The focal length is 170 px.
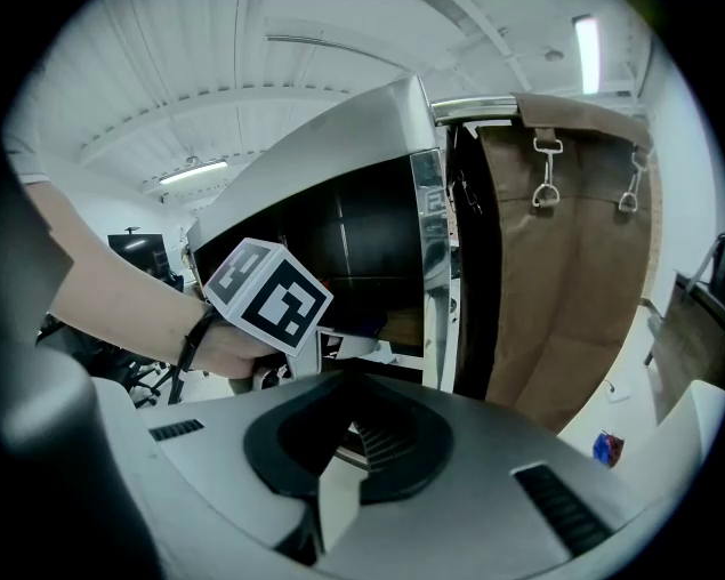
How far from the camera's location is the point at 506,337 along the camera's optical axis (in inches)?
6.48

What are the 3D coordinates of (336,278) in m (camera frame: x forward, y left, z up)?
(0.725, 0.112, 0.051)

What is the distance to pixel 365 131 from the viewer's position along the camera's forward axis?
12.3 cm

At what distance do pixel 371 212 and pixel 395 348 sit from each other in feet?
1.61

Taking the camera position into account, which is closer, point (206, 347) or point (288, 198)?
point (206, 347)

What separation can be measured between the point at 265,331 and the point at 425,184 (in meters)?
0.17

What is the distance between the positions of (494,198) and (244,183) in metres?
0.32

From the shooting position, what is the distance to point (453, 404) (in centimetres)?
6.7

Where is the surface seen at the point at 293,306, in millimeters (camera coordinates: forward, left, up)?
(125, 52, -13)

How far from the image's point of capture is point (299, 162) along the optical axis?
16.0cm

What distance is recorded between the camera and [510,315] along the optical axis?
15.5 centimetres

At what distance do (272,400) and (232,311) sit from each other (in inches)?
2.43

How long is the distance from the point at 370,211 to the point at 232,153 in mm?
3597

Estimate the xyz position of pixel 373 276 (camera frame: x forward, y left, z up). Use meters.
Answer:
(0.659, -0.044, 0.051)

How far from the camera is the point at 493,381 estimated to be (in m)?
0.19

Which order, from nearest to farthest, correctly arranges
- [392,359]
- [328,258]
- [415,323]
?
1. [392,359]
2. [415,323]
3. [328,258]

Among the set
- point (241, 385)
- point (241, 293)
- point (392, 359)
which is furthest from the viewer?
point (392, 359)

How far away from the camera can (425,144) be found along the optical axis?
0.11 metres

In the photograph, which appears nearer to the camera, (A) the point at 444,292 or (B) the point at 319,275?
(A) the point at 444,292

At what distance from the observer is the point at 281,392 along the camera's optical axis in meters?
0.08

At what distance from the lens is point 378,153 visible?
128 millimetres

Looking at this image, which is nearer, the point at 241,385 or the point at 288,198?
the point at 241,385

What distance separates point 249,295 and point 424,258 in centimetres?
14.1
